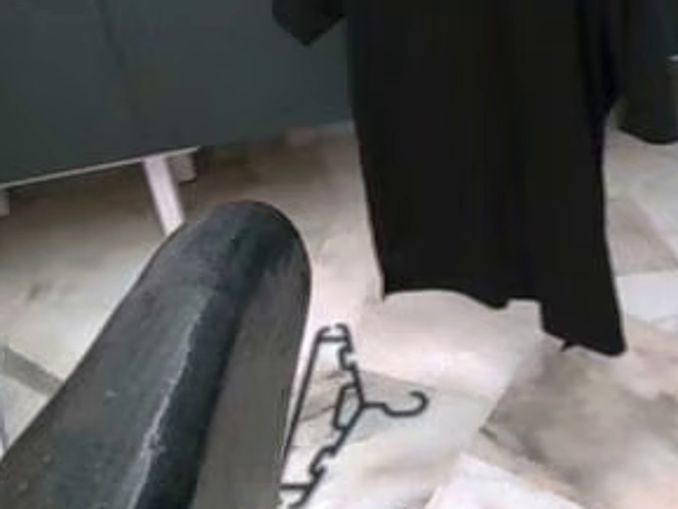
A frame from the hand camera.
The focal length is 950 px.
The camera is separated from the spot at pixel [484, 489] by 1.110 meters.
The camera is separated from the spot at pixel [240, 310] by 0.076 meters.
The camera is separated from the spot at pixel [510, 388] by 1.250 meters.
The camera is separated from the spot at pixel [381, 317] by 1.443 meters.
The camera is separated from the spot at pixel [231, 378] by 0.070 meters.
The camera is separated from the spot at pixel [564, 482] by 1.096 meters.
